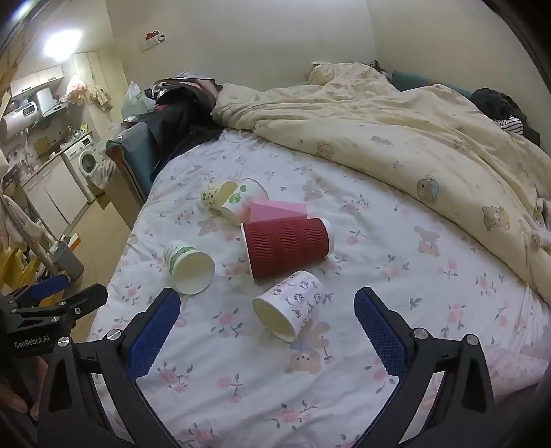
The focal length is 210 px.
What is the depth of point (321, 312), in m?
0.264
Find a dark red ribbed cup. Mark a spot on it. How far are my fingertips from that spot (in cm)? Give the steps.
Where the fingertips would meet: pixel (268, 287), depth ≈ 12.9 cm
Dark red ribbed cup: pixel (280, 246), depth ≈ 28.4 cm
Forward = object depth - fingertip depth = 28.4 - 12.9 = 15.5 cm
Right of the fingertips ≈ 1.6 cm
Down from the fingertips ≈ -1.4 cm
Straight-line distance = sqrt(forward^2 + right^2 + down^2) = sqrt(15.5^2 + 1.6^2 + (-1.4)^2) = 15.6 cm
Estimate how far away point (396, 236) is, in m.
0.311
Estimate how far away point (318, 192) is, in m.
0.451
